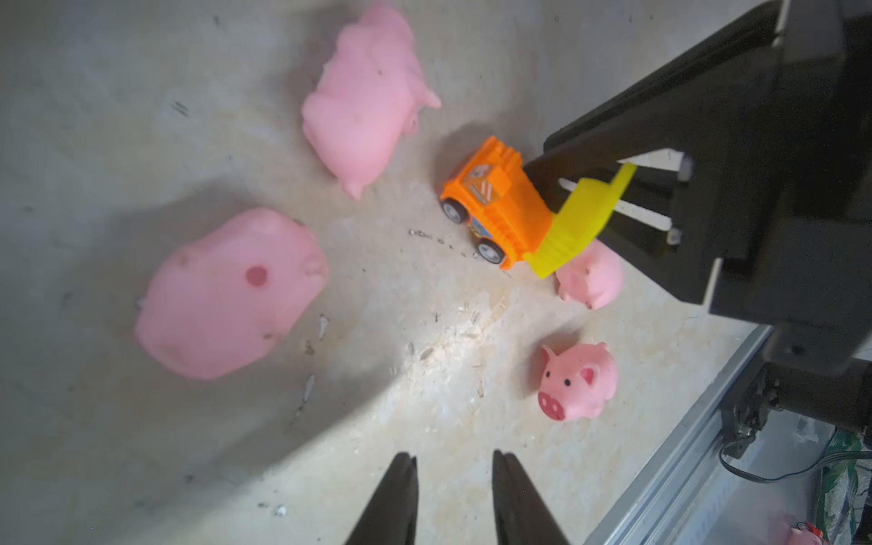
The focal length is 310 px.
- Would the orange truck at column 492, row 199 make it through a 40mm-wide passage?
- yep
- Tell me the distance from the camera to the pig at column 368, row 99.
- about 79mm
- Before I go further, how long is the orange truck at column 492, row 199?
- about 40mm
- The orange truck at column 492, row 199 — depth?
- about 106mm
